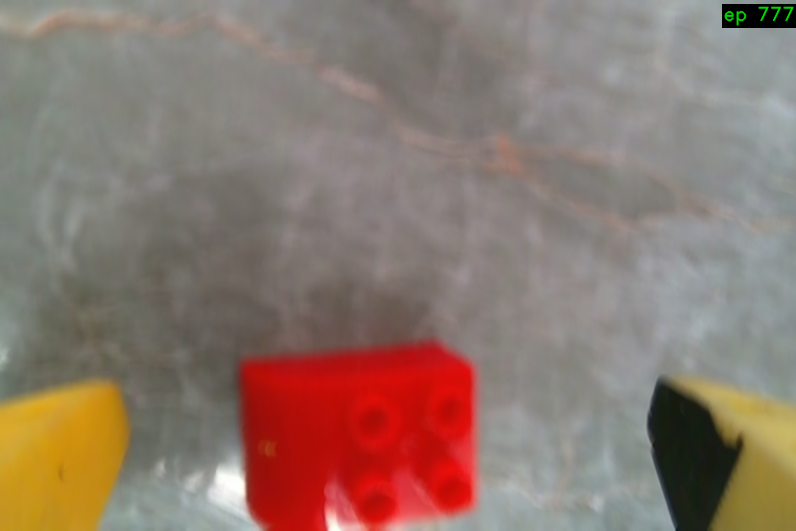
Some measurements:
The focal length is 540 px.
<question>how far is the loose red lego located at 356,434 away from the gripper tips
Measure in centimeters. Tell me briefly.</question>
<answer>The separation between the fingertips and the loose red lego located at 356,434 measures 1.3 centimeters.</answer>
